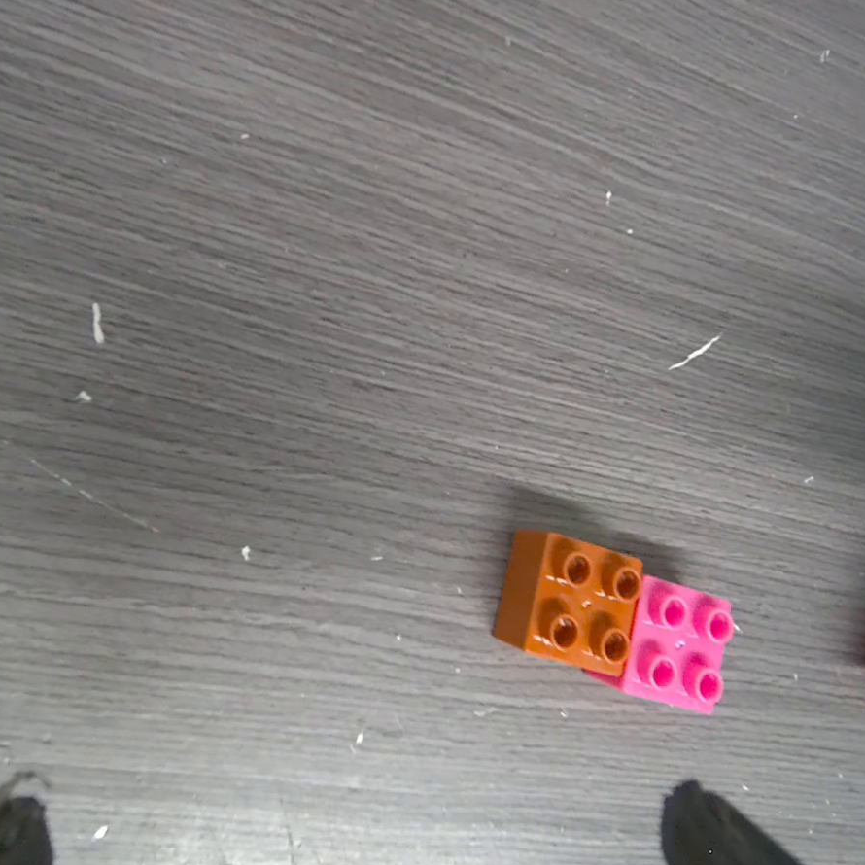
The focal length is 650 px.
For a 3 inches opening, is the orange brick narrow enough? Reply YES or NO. YES
